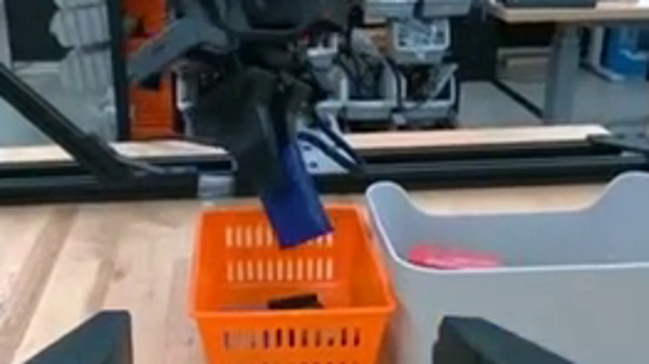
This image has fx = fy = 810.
Distance from camera: which is greater, the surface at (501, 105) or the surface at (105, 68)?
the surface at (501, 105)

Which is farther away in this picture, the surface at (417, 196) or the surface at (395, 125)?
the surface at (395, 125)

Does the camera see the surface at (553, 330) at a greater distance than the surface at (511, 169)?
no

Depth to the surface at (432, 281), please. Roughly is fine.
~43 cm

Tell me the distance between the surface at (417, 196) and the surface at (501, 105). Roughly is fine.
~284 cm

What distance separates the surface at (511, 169) from the surface at (432, 281)? Roughly is fine.
~34 cm

